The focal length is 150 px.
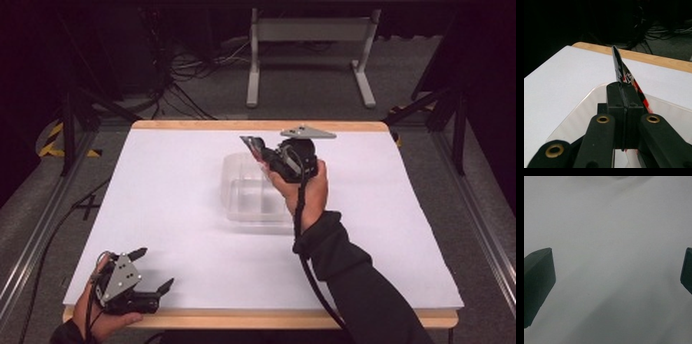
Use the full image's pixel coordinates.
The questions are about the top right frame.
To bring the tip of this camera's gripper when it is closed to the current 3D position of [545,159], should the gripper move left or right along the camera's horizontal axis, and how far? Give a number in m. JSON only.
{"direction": "left", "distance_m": 0.029}

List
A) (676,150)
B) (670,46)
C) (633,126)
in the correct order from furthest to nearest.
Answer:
1. (670,46)
2. (633,126)
3. (676,150)

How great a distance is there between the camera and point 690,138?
0.677ft

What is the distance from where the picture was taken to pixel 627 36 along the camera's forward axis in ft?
5.696

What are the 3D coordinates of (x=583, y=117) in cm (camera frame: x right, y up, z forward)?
(-3.5, -5.0, 22.3)

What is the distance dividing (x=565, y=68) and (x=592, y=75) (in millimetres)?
97

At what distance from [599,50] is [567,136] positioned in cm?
34.9

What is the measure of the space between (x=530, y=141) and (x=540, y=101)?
10.3cm

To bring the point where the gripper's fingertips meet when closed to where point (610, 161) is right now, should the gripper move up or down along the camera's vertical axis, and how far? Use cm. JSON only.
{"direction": "down", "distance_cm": 1.8}

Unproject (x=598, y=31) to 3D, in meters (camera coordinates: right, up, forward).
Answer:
(-0.097, 0.535, 1.558)

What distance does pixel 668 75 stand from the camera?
352mm

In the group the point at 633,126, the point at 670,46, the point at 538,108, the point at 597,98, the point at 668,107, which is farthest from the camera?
the point at 670,46

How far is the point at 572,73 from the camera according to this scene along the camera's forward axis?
42.0 centimetres

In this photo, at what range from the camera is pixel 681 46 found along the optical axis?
157.3 cm

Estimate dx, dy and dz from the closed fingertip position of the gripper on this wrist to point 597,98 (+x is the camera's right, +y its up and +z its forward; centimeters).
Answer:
(-2.4, -1.6, 12.3)

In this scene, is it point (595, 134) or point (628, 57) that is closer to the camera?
point (595, 134)

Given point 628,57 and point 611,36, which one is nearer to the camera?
point 628,57

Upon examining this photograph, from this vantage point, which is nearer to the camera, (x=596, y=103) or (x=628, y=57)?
(x=596, y=103)

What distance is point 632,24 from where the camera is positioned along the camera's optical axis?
1.620 meters

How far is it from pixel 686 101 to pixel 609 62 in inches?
8.66

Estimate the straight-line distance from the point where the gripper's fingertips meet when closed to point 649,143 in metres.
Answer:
0.055

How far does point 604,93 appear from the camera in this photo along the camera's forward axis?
9.61 inches

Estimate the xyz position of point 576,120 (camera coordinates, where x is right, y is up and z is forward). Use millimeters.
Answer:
(-44, -52, 213)

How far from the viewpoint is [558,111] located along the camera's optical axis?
0.334 m

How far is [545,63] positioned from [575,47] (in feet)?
0.373

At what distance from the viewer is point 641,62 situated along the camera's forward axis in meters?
0.399

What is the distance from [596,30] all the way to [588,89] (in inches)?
50.22
